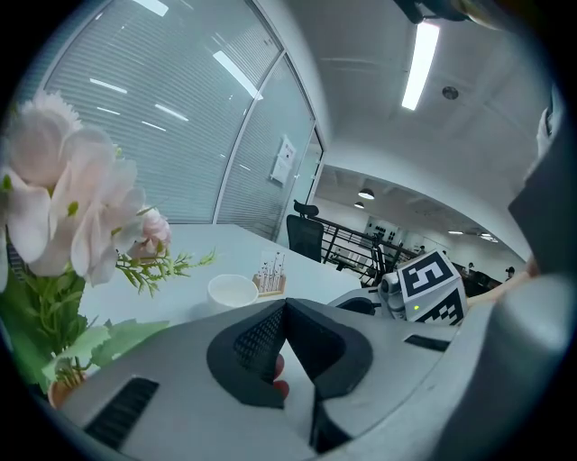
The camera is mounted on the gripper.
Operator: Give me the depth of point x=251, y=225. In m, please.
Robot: Approximately 1.37 m
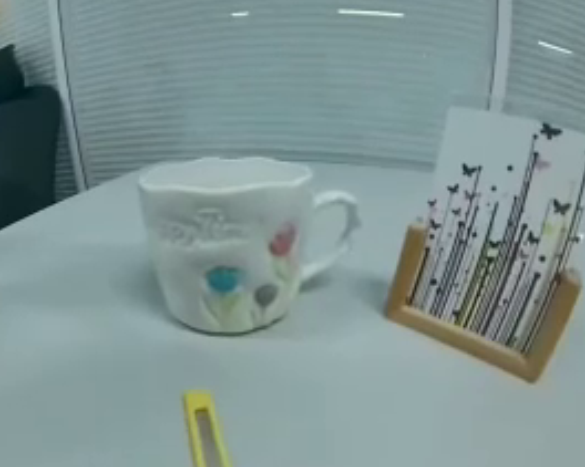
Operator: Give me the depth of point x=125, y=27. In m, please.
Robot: Approximately 0.79 m
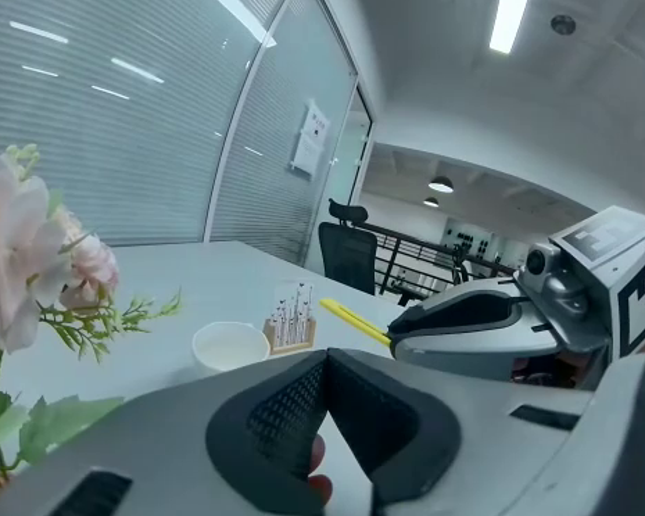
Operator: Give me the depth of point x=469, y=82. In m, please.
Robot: Approximately 1.92 m
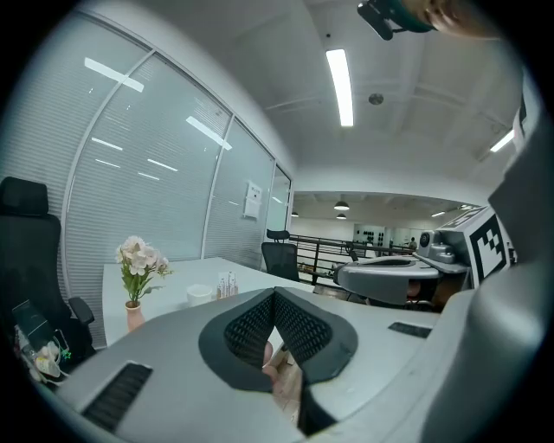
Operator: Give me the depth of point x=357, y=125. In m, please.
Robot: Approximately 2.20 m
